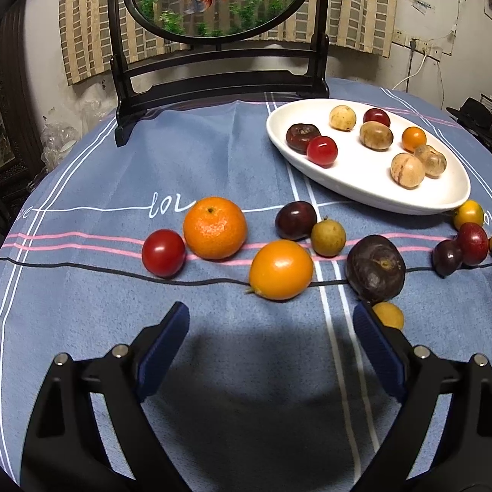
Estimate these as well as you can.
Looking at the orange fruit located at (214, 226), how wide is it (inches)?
Roughly 1.7 in
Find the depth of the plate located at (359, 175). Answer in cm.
Roughly 22.4 cm
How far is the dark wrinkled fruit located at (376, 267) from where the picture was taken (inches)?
Roughly 5.3 in
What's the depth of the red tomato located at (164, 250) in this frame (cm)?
Roughly 13.9 cm
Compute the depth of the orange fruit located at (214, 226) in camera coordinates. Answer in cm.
Roughly 14.6 cm
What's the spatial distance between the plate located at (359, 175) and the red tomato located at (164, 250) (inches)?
Roughly 7.8 in
